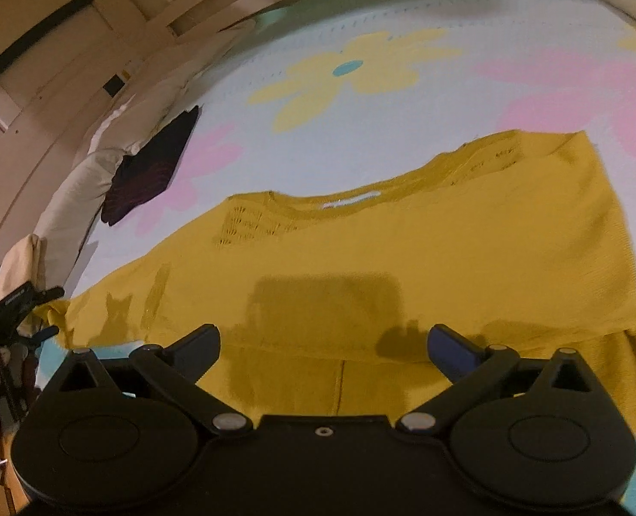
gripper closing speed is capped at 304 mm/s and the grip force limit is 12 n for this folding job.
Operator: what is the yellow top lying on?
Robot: a light cover with a flower pattern
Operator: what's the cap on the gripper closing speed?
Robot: the gripper closing speed is capped at 304 mm/s.
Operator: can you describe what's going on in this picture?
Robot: a mustard yellow knit top is laid out on a light bed cover with big pastel flowers. a black gripper reaches in from the bottom edge, and a small dark folded cloth lies further back on the left. there's pale wooden paneling in the upper left corner.
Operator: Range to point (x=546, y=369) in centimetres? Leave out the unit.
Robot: 6.7
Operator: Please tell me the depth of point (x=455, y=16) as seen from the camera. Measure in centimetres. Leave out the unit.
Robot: 37.7
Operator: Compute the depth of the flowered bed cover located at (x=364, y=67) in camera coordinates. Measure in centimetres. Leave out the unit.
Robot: 38.2
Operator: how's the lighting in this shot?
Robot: dim and warm, with visible shadows
